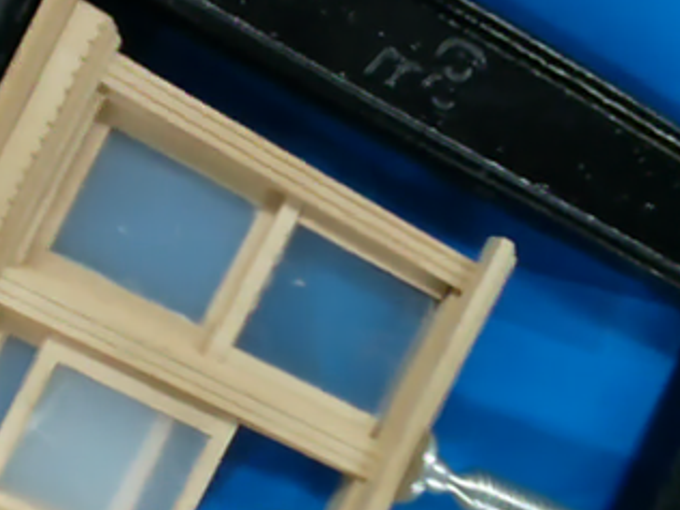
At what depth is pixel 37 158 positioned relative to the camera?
0.25 m

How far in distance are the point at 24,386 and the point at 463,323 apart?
0.409 feet

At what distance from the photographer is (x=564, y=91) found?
29.2cm

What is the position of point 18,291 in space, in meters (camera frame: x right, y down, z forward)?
(-0.086, 0.010, 0.253)

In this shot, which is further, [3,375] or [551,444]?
[551,444]

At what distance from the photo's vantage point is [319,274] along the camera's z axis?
285 millimetres

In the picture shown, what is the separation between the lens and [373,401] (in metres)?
0.29

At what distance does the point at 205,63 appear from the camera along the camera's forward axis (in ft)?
0.89

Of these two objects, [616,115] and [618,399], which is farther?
[618,399]

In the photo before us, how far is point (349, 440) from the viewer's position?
0.922ft

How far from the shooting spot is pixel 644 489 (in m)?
0.31

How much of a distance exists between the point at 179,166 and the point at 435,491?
119 mm

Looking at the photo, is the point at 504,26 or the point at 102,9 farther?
the point at 504,26

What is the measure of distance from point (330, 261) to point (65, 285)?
7.7cm

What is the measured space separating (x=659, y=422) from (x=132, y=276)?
17.3cm

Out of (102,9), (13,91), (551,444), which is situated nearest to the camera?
(13,91)

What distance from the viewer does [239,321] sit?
27.6cm

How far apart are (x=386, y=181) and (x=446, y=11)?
5.0 centimetres

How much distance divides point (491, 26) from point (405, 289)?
0.08 m

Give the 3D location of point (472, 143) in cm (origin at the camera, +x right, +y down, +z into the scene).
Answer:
(3.7, -3.2, 28.5)

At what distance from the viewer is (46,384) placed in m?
0.27

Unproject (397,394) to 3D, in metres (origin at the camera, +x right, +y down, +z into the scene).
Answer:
(0.017, 0.041, 0.288)

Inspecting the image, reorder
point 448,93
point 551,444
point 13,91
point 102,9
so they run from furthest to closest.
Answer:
point 551,444, point 448,93, point 102,9, point 13,91
